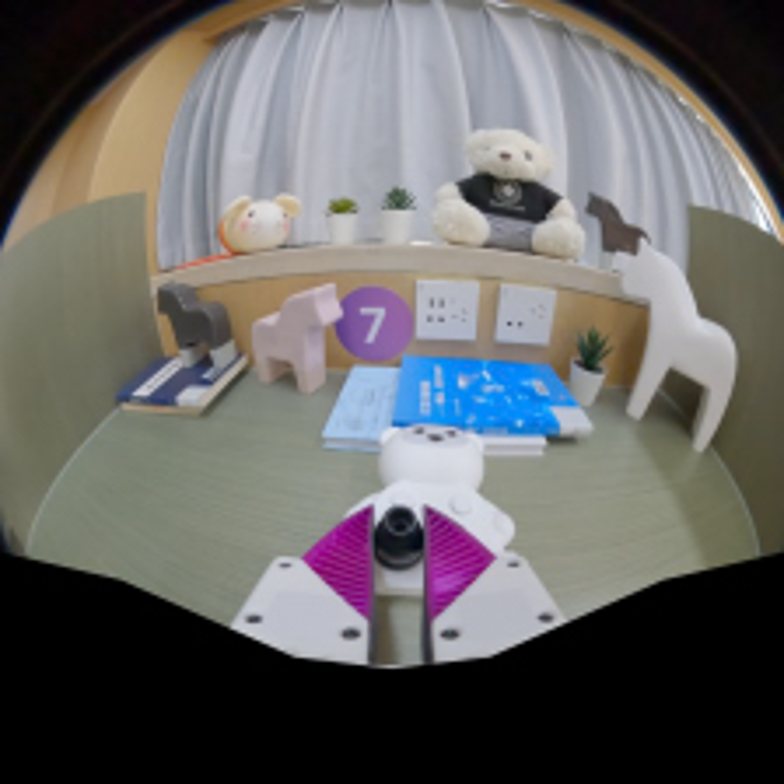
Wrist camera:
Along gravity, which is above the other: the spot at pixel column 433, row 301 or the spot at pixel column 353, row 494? the spot at pixel column 433, row 301
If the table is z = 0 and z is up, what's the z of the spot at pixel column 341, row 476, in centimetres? 0.0 centimetres
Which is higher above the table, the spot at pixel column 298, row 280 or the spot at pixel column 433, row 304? the spot at pixel column 298, row 280
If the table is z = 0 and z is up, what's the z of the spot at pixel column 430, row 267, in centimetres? 16.2 centimetres
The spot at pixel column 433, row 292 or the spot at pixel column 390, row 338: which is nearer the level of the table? the spot at pixel column 390, row 338
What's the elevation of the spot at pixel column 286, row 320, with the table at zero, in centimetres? 10.8 centimetres
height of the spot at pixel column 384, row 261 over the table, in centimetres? 17.0 centimetres
